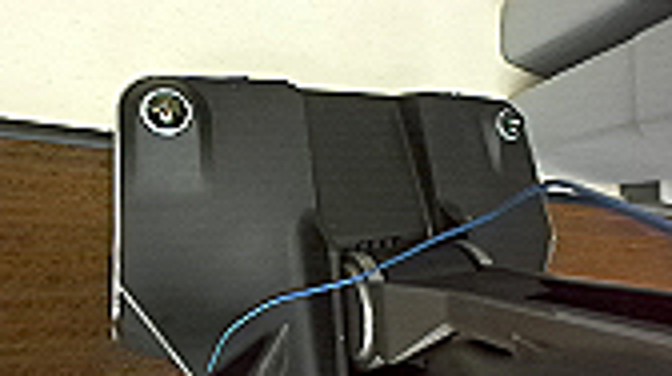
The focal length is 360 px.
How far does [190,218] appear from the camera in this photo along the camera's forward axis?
0.412 m

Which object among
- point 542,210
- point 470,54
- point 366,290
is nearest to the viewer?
point 366,290

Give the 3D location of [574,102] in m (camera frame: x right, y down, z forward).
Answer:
(0.522, -0.189, 0.795)

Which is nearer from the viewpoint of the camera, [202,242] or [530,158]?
[202,242]

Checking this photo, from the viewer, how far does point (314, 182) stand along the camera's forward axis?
0.470 meters

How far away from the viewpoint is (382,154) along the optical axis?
0.567 metres

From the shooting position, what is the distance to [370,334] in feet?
1.197

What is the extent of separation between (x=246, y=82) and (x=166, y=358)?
1.090 ft

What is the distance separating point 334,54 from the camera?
2.780 ft

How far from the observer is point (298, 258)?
432 mm

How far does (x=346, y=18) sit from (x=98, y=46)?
529 millimetres

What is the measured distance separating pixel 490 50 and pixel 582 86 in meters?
0.312

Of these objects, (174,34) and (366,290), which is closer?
(366,290)

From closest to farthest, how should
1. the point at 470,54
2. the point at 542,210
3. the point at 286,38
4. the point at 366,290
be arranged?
the point at 366,290, the point at 542,210, the point at 286,38, the point at 470,54

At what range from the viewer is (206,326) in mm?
389

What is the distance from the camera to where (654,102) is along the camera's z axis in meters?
0.661

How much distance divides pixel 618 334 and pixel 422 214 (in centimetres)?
37.0

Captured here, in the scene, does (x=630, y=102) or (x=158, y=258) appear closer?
(x=158, y=258)

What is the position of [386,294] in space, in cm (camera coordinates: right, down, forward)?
(4.9, 10.4, 35.6)

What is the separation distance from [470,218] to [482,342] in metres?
0.316

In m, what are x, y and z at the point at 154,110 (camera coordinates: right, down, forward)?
(-0.207, -0.089, 0.413)

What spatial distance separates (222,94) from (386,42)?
58.0 cm

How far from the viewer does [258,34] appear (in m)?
0.780
